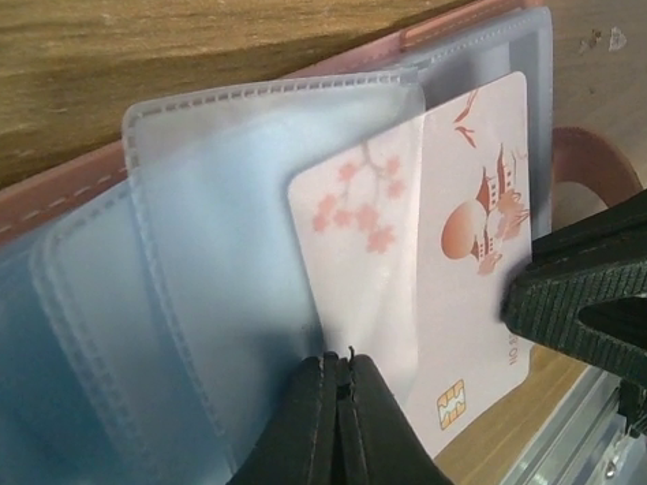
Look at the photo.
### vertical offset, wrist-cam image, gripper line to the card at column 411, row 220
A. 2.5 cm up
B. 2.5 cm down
A.

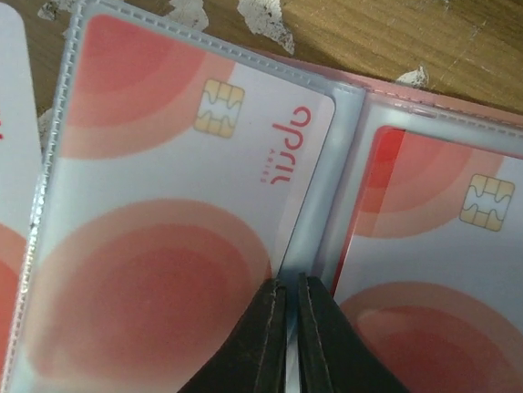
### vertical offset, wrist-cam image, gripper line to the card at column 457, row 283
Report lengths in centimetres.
1.3 cm up

